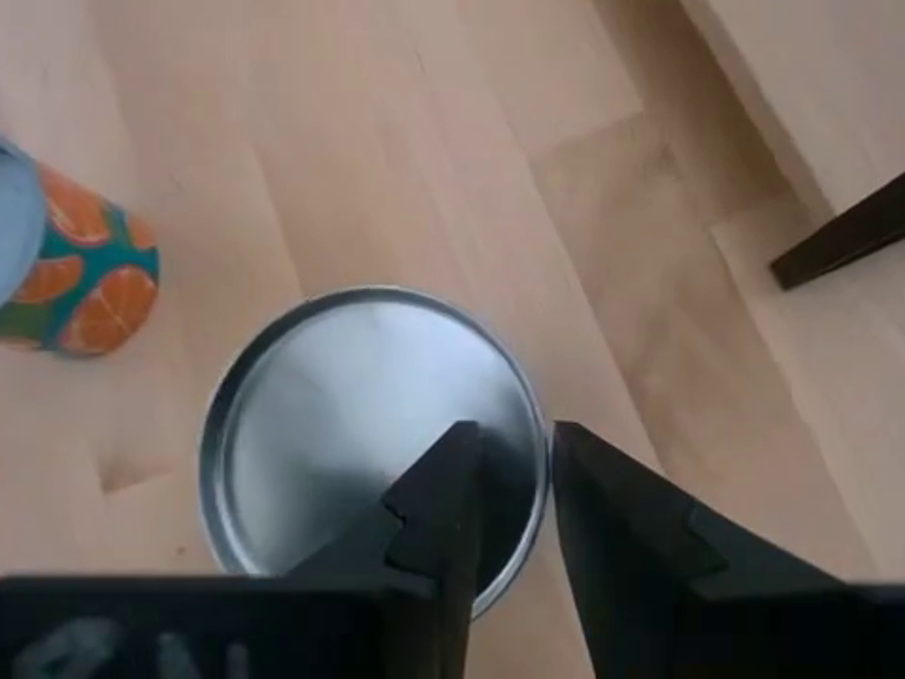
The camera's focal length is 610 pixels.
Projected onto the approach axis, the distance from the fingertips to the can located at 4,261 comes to 0.08 m.
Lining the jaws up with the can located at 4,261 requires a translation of 0.14 m to the left and 0.01 m up.
